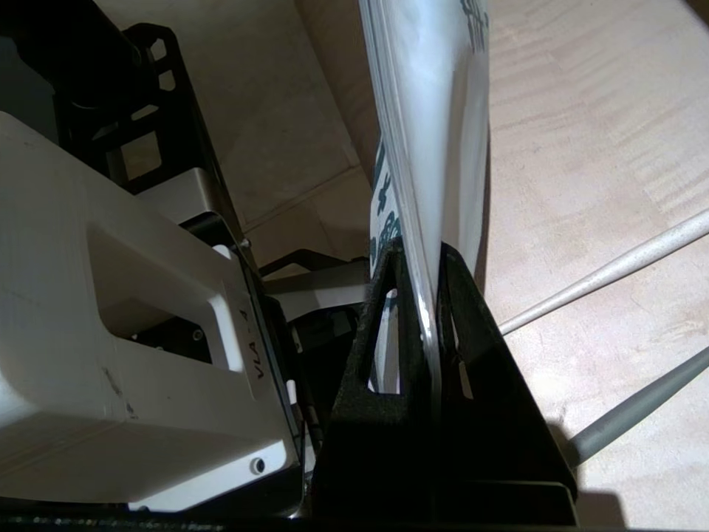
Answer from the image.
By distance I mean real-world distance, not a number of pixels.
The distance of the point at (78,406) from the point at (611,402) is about 227mm.
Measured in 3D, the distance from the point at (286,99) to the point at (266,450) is 1159mm.
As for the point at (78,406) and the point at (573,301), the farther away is the point at (573,301).
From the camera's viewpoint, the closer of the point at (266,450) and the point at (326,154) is the point at (266,450).
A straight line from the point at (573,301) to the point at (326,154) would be 1063mm long.
